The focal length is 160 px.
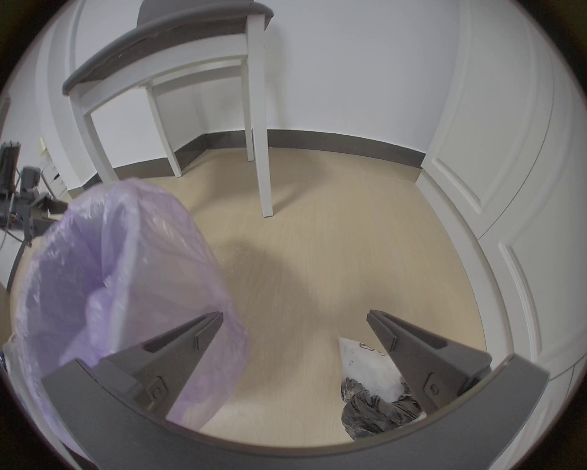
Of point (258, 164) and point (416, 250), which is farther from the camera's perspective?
point (416, 250)

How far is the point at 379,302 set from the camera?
275 mm

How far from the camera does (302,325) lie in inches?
9.93

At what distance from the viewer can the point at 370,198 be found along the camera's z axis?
1.600 feet

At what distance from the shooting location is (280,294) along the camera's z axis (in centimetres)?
28.8

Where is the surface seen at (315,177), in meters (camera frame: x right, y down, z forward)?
(0.080, -0.211, 0.555)

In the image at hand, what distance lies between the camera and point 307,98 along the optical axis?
55.4cm

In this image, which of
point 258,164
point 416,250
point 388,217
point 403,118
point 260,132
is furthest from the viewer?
point 403,118

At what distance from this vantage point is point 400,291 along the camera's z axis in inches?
11.31

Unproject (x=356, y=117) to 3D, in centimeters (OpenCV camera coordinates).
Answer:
(28.7, -53.2, 58.4)

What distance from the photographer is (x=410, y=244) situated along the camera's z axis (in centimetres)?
36.7

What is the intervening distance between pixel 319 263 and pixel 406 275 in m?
0.209

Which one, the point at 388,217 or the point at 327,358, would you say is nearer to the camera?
the point at 327,358

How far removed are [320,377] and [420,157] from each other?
1.013m

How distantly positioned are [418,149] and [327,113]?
1.673ft

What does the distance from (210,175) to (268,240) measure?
42.2cm

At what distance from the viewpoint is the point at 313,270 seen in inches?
12.60

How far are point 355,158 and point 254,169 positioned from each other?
0.482 m

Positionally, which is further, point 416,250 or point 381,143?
point 381,143

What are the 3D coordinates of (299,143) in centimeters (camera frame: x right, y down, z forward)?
(3.0, -44.8, 71.0)

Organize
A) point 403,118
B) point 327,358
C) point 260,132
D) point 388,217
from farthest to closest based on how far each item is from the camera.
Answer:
point 403,118
point 388,217
point 260,132
point 327,358

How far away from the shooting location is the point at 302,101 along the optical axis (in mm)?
564

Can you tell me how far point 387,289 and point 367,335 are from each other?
0.345 ft
